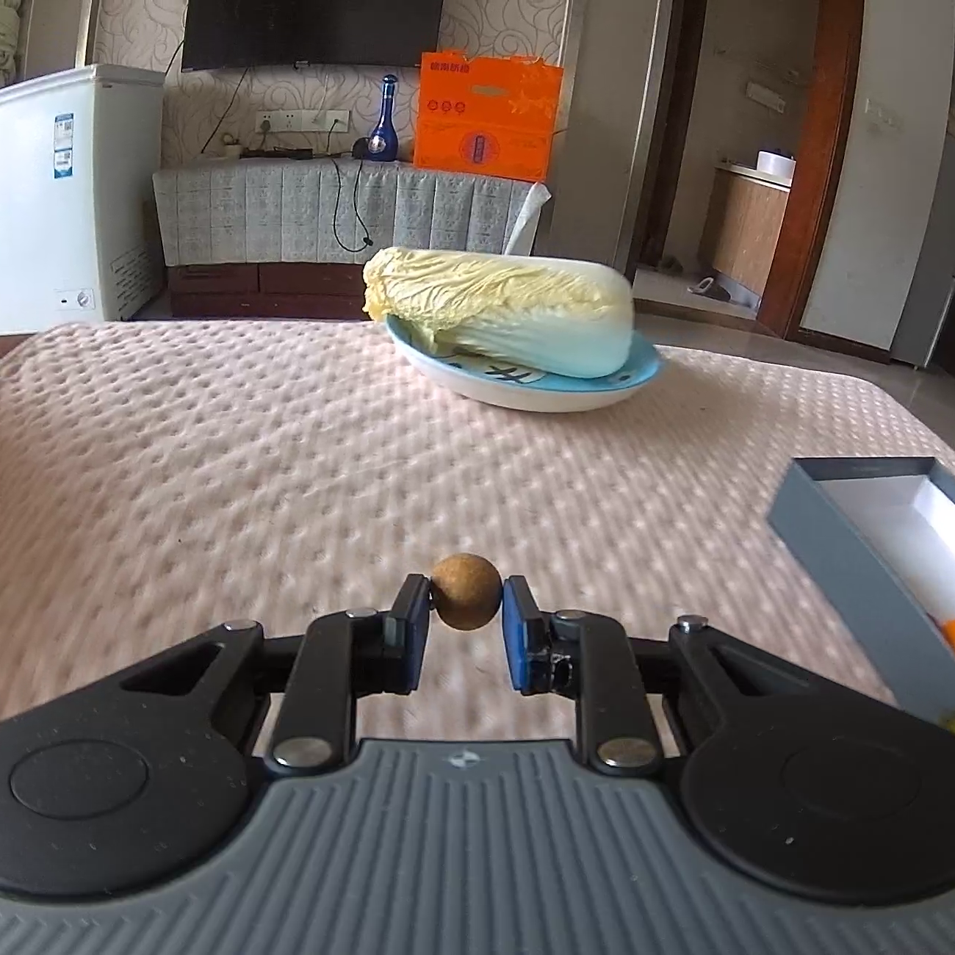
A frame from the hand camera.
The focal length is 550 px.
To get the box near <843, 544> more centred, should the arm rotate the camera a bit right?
Yes
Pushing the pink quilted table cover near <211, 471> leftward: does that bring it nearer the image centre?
No
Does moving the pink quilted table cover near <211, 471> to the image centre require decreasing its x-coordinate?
No
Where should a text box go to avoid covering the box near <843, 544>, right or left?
Left
